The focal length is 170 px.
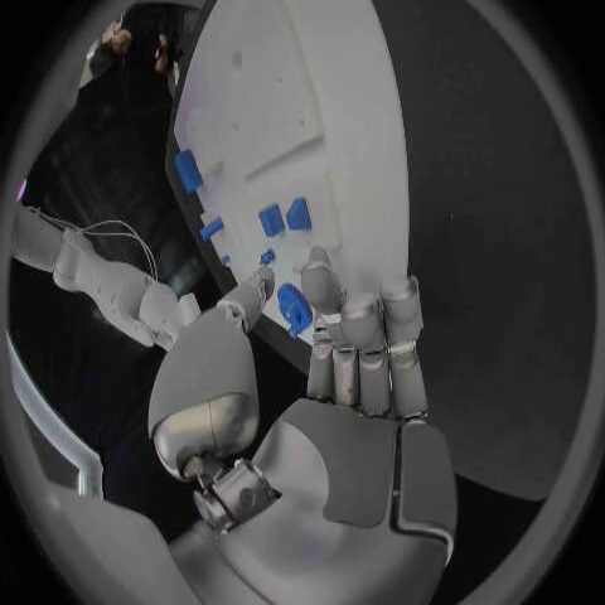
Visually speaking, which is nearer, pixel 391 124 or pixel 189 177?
pixel 391 124

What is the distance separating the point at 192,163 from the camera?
0.720 feet

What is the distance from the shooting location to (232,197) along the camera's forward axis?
0.204m

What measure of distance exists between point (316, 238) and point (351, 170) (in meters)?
0.053

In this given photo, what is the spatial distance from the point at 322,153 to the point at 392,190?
0.172ft

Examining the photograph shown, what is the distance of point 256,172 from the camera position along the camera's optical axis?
151mm

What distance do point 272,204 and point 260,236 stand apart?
63 millimetres

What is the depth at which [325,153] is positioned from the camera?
0.099 m

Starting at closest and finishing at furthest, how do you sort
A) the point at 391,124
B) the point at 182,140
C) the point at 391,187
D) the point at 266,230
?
the point at 391,124 → the point at 391,187 → the point at 266,230 → the point at 182,140

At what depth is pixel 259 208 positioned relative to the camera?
0.175 metres

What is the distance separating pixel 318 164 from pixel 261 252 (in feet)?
0.481

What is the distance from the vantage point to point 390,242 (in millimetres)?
105

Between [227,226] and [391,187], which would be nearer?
[391,187]

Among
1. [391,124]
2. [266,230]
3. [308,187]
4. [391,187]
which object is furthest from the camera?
[266,230]

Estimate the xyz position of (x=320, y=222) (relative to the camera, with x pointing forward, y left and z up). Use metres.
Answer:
(0.126, -0.012, 0.050)

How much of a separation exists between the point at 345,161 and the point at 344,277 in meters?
0.079

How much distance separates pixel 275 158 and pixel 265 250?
4.45 inches

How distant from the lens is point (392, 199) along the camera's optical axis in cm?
8.9

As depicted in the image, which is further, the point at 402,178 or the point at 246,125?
the point at 246,125

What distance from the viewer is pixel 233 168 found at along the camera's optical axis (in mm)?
168

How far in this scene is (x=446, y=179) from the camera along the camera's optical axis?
2.55 inches

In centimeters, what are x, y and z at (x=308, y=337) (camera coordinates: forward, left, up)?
(28.4, -0.5, -4.5)

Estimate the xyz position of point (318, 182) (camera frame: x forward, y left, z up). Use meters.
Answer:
(0.107, -0.009, 0.067)
